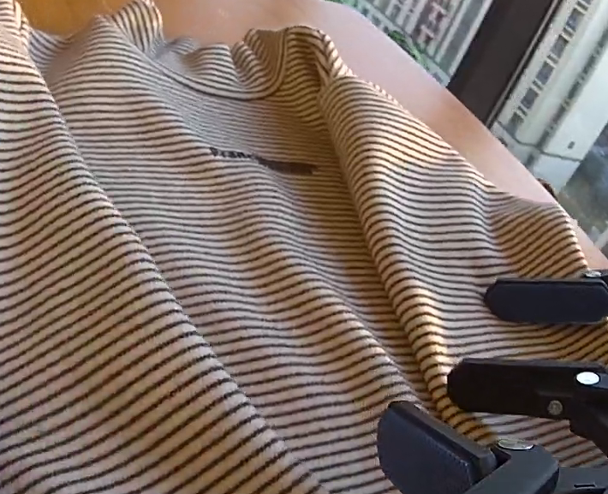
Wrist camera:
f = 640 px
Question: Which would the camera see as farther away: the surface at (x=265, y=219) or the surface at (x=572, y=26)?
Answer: The surface at (x=572, y=26)

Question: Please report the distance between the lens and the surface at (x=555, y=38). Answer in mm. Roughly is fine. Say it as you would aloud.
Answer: Nine hundred fifty-four millimetres

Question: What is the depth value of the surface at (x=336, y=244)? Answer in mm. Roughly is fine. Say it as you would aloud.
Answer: Two hundred forty-four millimetres

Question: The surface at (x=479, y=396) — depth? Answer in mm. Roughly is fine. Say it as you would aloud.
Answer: One hundred ninety-six millimetres

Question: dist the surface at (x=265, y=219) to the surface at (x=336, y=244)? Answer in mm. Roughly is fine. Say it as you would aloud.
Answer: Thirty-one millimetres

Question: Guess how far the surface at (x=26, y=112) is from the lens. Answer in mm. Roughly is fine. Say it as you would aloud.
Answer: One hundred seventy-nine millimetres

